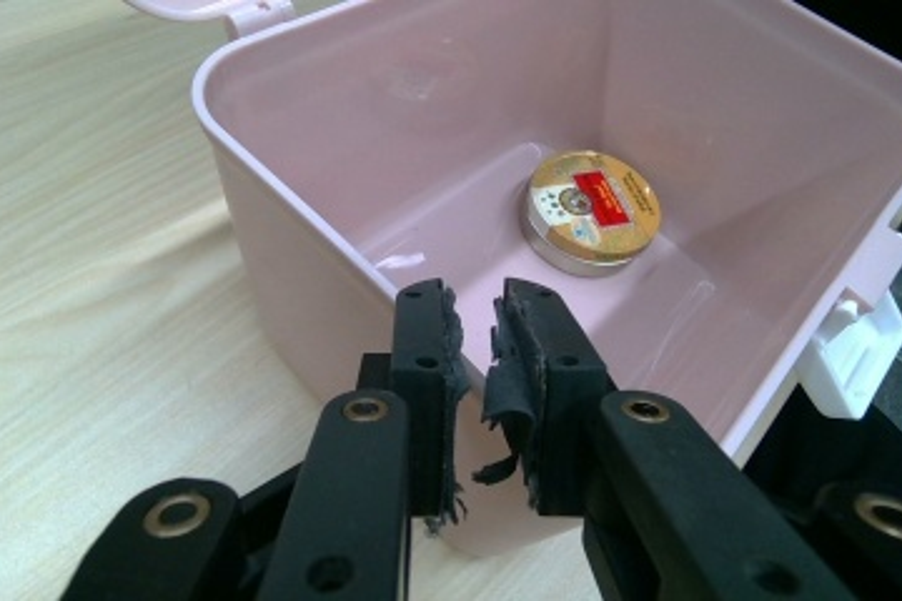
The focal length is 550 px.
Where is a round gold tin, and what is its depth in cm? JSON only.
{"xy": [592, 216], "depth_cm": 27.7}
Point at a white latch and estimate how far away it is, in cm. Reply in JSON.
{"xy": [848, 356], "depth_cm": 15.3}
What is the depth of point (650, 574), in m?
0.064
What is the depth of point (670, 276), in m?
0.295
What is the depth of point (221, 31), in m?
0.352
